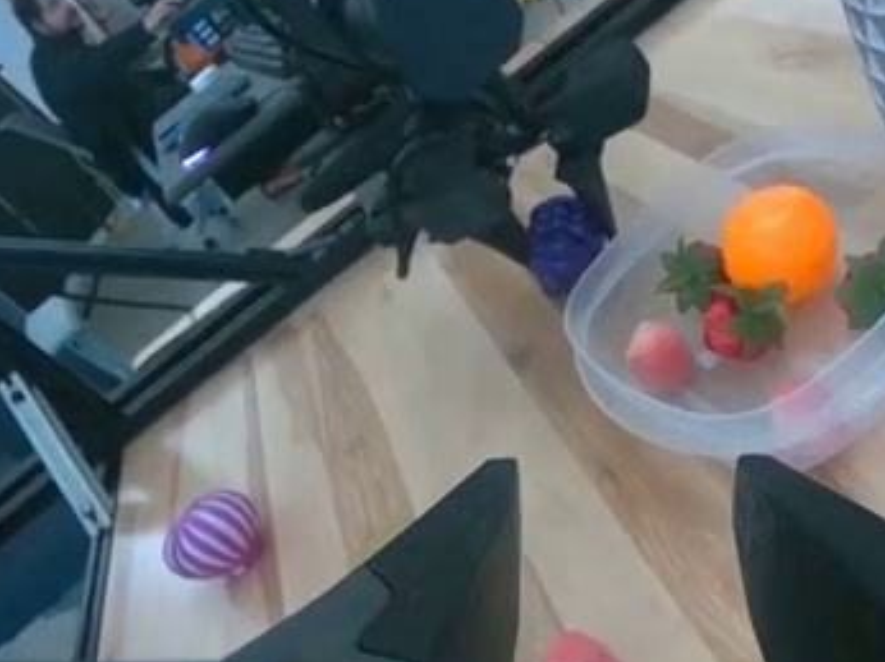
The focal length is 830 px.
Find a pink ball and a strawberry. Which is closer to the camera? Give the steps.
Pink ball: pixel (216, 540), depth ≈ 47.5 cm
Strawberry: pixel (743, 325), depth ≈ 37.4 cm
Depths: 37.4 < 47.5
Answer: strawberry
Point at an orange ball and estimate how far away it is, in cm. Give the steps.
Location: (778, 226)
Edge pixels: (722, 248), (837, 240)
Span in the image = sqrt((837 - 722)^2 + (248 - 240)^2) = 115 px
Physical span ≈ 5.1 cm
Distance from the camera = focal length * physical span / span in the image = 830 * 5.1 / 115 = 36.8 cm
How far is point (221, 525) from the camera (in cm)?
47.9
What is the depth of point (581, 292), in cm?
42.4
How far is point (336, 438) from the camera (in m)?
0.55
